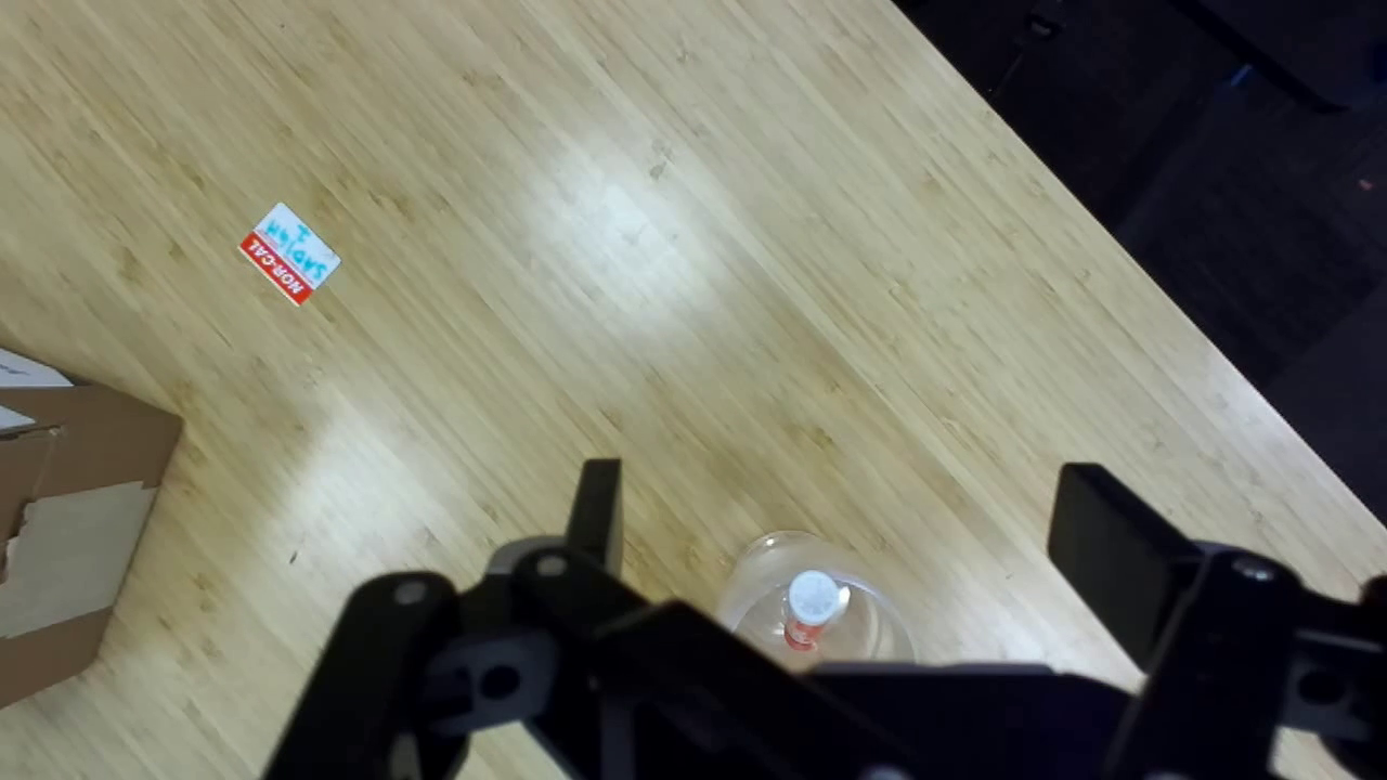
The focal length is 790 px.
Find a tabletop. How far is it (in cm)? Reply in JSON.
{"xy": [455, 196], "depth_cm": 45.4}
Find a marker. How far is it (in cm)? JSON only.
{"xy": [812, 603], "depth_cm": 28.9}
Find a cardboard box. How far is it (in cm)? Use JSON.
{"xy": [80, 521], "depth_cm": 41.4}
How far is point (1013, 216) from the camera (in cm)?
44.2
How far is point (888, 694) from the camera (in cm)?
9.2
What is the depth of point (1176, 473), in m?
0.44
